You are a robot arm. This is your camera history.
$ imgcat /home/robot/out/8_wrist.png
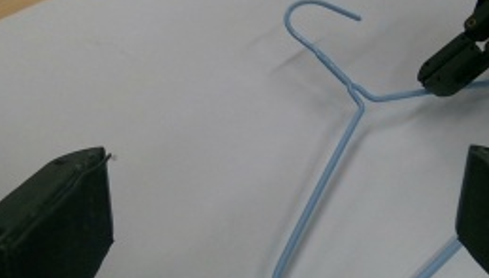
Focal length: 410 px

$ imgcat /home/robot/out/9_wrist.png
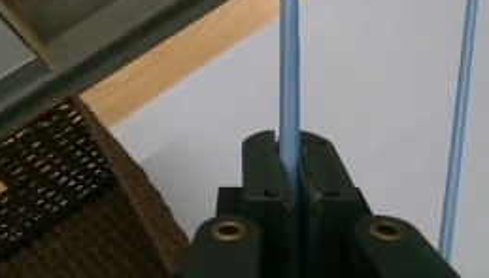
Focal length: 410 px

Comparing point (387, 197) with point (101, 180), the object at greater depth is point (101, 180).
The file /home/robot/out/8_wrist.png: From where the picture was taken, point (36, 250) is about 6.6 centimetres away.
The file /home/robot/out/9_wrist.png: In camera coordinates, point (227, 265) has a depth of 6.5 centimetres.
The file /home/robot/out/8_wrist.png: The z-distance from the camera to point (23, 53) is 35.0 centimetres.
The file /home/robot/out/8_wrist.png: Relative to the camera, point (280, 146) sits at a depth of 28.3 centimetres.
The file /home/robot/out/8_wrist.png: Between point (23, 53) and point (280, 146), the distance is 23.8 centimetres.
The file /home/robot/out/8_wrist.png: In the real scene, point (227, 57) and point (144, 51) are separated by 7.2 centimetres, point to point.
